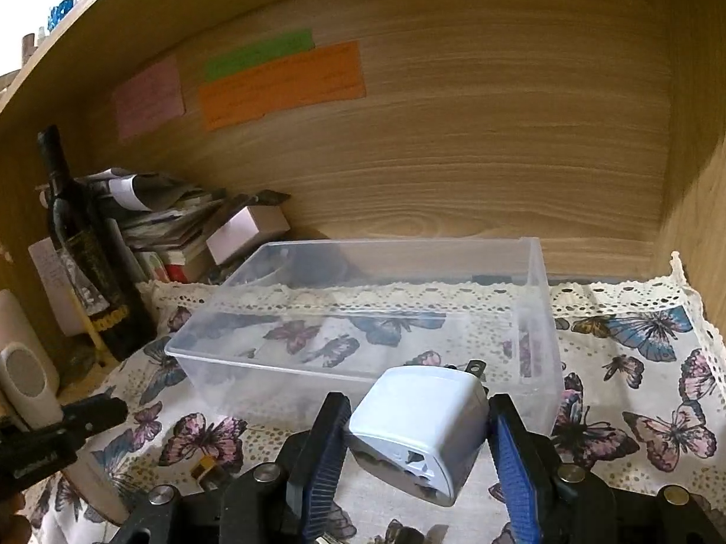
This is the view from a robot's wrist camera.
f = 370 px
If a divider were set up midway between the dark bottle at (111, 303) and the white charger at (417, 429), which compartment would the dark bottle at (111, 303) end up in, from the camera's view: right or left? Left.
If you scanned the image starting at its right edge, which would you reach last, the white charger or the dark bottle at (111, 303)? The dark bottle.
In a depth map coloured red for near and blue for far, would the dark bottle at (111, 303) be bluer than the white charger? Yes.
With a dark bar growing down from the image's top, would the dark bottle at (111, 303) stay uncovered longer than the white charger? No.
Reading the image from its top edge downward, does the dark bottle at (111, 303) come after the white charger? No.
